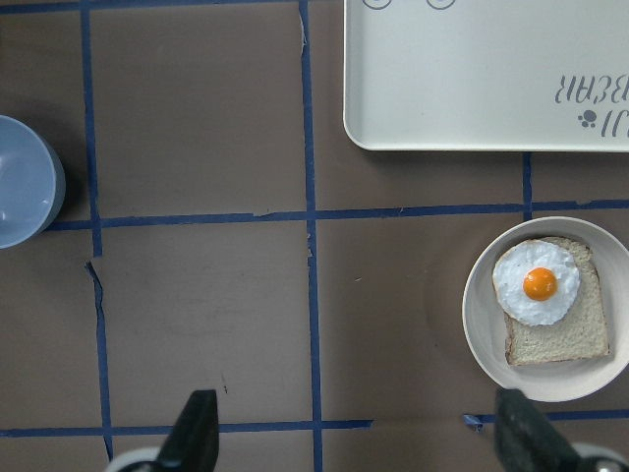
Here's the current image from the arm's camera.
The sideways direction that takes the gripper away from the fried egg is left.
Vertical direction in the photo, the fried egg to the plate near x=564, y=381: down.
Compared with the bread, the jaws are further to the left in the image.
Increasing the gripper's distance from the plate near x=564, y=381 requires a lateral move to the left.
